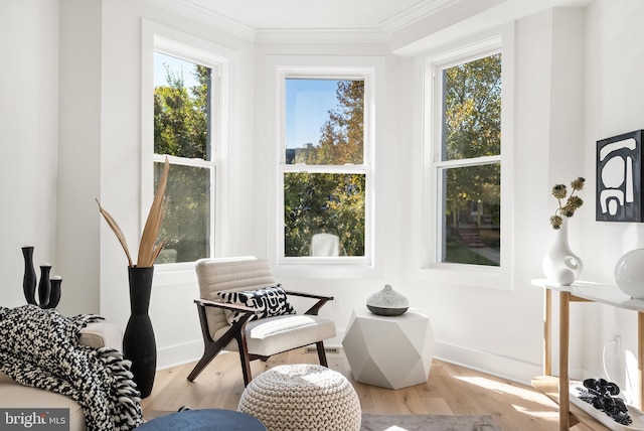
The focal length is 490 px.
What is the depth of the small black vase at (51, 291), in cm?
255.9
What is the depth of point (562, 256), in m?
2.807
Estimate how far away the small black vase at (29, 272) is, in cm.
251.4
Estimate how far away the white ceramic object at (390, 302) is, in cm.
335.0
